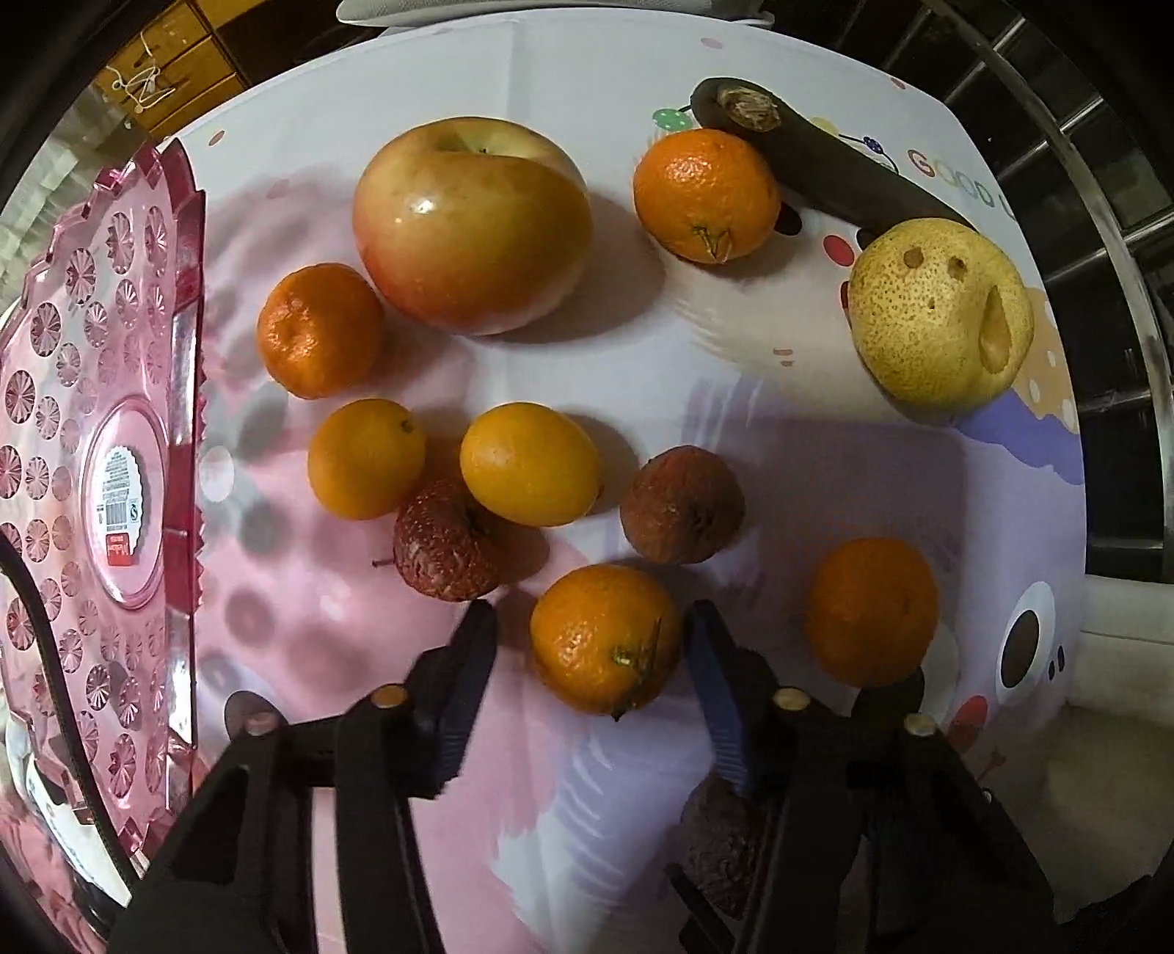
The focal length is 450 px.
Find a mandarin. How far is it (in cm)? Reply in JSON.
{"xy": [605, 638], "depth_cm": 9.5}
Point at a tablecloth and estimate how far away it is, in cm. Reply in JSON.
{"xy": [624, 381], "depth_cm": 12.6}
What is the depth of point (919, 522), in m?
0.128
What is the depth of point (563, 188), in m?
0.086
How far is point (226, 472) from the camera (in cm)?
12.1
